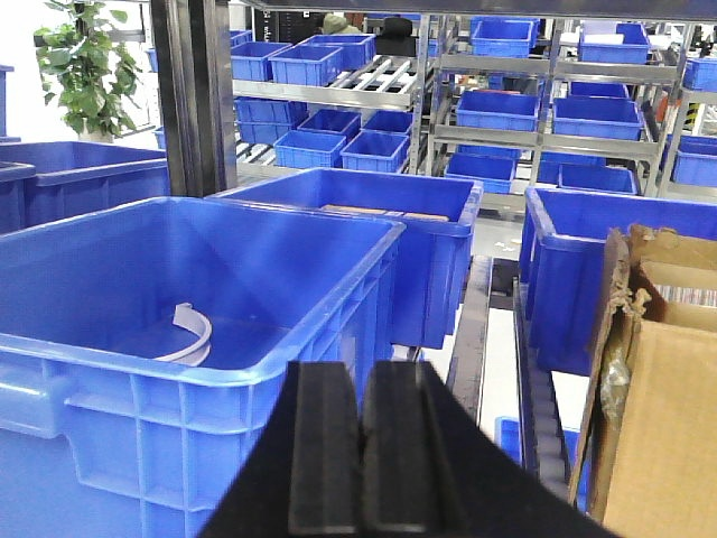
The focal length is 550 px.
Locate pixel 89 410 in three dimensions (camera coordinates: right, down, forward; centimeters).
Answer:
(-14.3, 8.1, 28.7)

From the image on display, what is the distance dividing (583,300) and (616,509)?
0.335 m

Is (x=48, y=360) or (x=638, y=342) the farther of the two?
(x=638, y=342)

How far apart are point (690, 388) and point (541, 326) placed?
14.13 inches

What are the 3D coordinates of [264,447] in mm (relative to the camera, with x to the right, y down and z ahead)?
(-15, 29, 85)

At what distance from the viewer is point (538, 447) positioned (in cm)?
54.0

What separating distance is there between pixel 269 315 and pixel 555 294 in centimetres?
34.5

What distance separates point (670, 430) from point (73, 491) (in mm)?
339

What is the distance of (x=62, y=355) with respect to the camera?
27.1 cm

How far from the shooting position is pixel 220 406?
0.270m

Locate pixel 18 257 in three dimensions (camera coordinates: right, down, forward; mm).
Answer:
(-298, 3, 476)

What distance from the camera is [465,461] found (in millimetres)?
76

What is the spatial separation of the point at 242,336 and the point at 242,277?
0.073 meters

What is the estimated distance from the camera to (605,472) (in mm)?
355

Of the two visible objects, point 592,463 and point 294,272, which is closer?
point 592,463

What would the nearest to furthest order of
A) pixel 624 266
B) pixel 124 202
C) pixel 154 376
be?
pixel 154 376
pixel 624 266
pixel 124 202

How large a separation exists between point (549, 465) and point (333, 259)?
30.8cm

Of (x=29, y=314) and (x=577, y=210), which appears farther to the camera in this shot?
(x=577, y=210)

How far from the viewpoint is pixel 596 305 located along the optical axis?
644 mm

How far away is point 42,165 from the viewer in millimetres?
1116

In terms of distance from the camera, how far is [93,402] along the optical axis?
0.926 feet

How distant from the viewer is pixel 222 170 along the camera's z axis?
3.218 ft

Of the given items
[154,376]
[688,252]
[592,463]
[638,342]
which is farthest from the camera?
[688,252]
